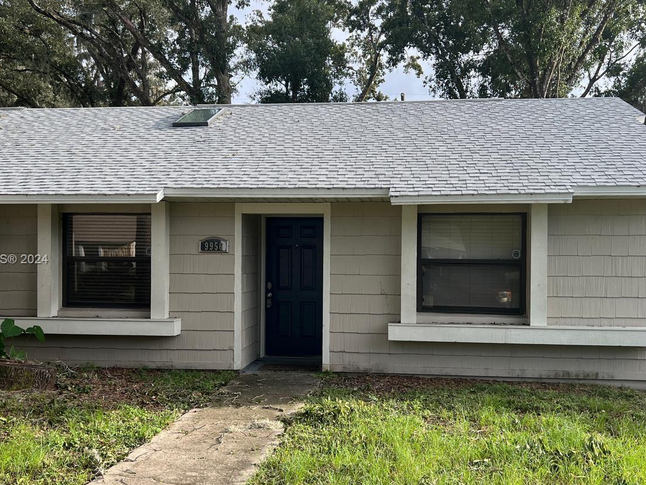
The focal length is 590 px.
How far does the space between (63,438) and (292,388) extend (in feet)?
8.45

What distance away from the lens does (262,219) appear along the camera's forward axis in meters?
8.29

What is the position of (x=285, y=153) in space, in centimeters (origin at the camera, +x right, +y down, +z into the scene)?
(-50, -120, 807)

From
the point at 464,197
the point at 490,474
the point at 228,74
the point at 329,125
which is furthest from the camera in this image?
the point at 228,74

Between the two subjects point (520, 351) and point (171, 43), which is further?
point (171, 43)

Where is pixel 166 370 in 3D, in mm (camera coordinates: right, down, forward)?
(-1992, 1626, 7500)

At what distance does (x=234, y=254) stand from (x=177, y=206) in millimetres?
957

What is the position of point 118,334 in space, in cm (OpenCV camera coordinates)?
(-253, 114, 733)

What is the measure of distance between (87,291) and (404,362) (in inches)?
166

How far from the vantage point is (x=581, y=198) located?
22.4 feet

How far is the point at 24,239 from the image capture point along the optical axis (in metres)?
7.74

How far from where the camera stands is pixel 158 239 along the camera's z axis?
24.2 feet

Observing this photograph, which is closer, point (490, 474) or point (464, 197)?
point (490, 474)

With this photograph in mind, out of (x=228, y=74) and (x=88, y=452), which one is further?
(x=228, y=74)

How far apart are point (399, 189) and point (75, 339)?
4567mm

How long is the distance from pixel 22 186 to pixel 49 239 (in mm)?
719

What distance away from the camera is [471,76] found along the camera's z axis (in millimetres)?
21935

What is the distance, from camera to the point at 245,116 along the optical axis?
9.92 metres

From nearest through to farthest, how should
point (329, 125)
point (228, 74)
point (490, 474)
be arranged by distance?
point (490, 474) → point (329, 125) → point (228, 74)

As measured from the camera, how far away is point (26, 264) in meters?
7.71

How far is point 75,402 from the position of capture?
5875 mm

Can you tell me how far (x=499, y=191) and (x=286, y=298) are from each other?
334cm

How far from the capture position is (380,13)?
22.8m
